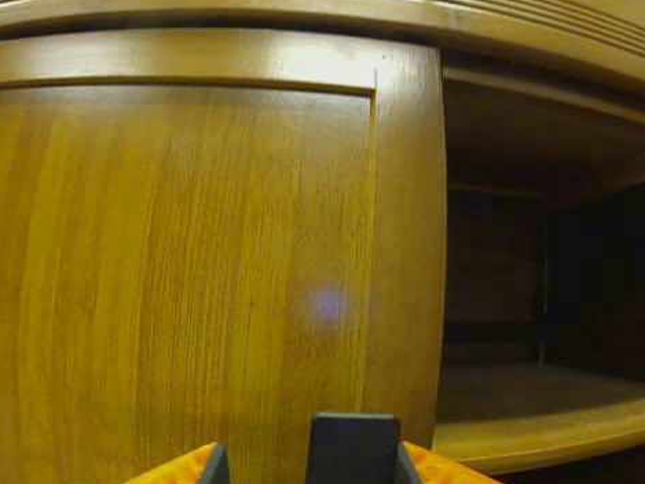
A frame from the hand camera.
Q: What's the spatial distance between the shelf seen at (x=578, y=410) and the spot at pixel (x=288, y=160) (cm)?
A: That's roughly 26.0 cm.
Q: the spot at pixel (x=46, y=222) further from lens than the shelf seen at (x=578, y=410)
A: no
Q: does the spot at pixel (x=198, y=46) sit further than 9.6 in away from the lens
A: no
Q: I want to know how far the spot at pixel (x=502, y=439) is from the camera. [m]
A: 0.197 m, roughly.
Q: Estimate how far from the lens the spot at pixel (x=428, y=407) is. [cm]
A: About 18.3 cm.
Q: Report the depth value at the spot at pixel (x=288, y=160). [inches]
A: That's 7.5 in.
